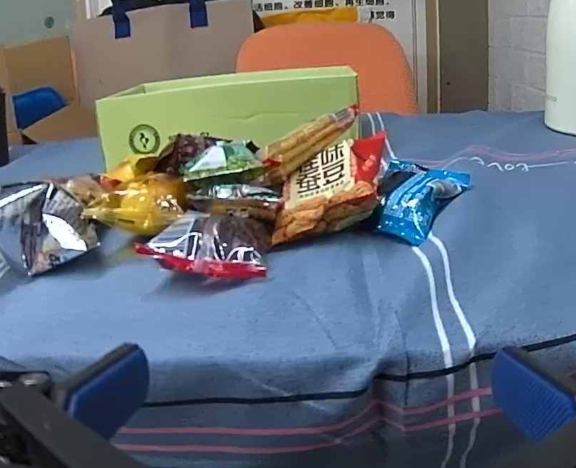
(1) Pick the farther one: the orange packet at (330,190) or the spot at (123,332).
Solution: The orange packet at (330,190)
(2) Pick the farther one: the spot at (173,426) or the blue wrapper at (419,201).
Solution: The blue wrapper at (419,201)
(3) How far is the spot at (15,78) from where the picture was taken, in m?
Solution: 1.10 m
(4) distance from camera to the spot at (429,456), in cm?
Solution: 26 cm
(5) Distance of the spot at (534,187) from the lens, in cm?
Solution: 44 cm
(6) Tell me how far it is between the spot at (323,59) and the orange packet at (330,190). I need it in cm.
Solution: 73 cm
